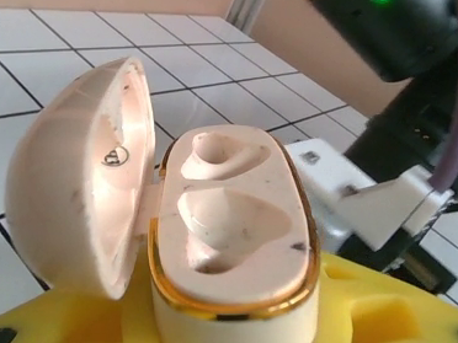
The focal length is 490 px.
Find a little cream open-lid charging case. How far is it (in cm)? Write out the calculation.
Location: (224, 223)
Edge pixels: (43, 109), (312, 342)
Size in the image = sqrt((312 - 43)^2 + (342 - 109)^2) = 356 px
Real size ≈ 4.8 cm
Distance from the camera = focal length * real size / size in the image = 490 * 4.8 / 356 = 6.6 cm
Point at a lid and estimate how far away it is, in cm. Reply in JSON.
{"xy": [81, 164], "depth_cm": 6.2}
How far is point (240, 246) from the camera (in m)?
0.070
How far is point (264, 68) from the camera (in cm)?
77.2
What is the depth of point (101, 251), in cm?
6.1
